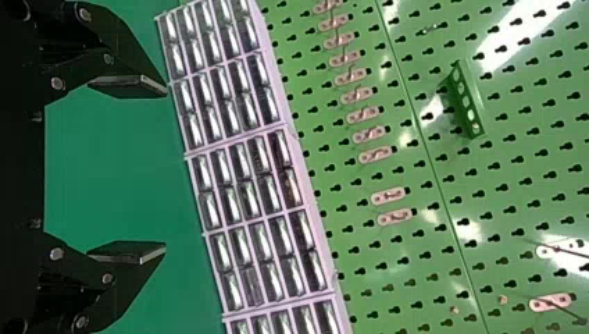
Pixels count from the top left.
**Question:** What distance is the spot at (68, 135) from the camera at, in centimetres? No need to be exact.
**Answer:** roughly 36 centimetres

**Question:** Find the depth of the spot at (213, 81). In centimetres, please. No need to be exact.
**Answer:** roughly 63 centimetres

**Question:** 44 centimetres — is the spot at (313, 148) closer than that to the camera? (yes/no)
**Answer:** no

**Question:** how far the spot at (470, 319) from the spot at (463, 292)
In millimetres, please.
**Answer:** roughly 56 millimetres

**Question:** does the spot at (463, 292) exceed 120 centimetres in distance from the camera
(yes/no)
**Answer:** no

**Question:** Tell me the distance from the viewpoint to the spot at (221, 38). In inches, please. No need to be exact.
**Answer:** roughly 25 inches

